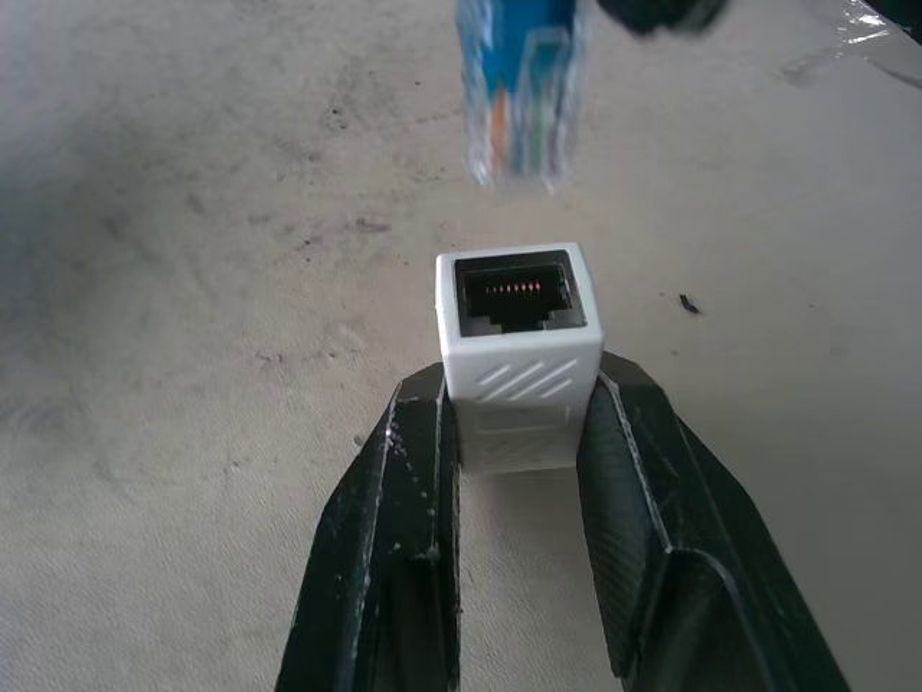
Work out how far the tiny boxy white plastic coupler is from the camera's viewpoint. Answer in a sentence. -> I'd say 7.6 centimetres.
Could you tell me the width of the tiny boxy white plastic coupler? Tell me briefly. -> Something like 2.1 centimetres.
